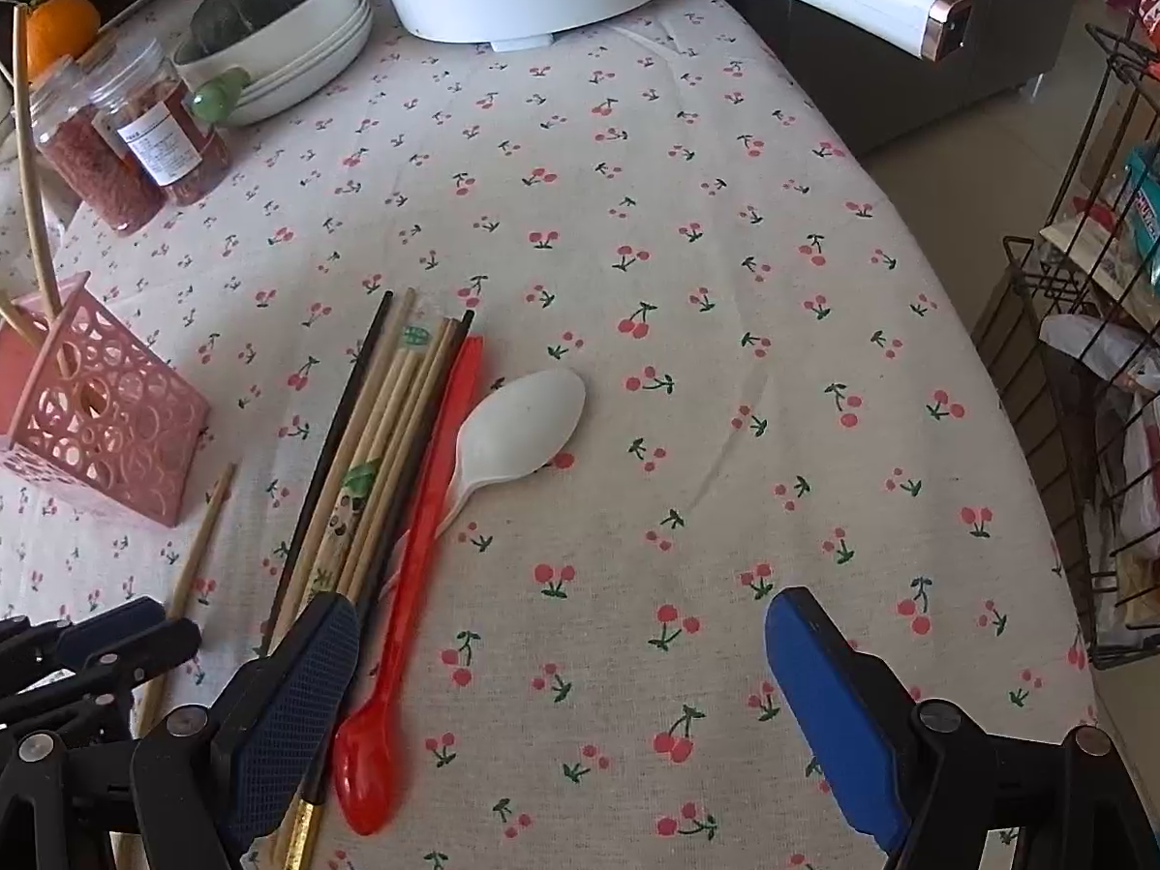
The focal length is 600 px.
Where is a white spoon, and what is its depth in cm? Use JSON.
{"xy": [514, 432], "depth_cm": 20.5}
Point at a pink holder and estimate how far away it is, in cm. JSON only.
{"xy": [89, 418], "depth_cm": 18.1}
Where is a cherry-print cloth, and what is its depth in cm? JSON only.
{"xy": [617, 825], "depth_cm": 15.3}
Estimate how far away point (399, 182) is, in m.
0.298
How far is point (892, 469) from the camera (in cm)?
18.6
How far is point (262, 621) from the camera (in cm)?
20.4
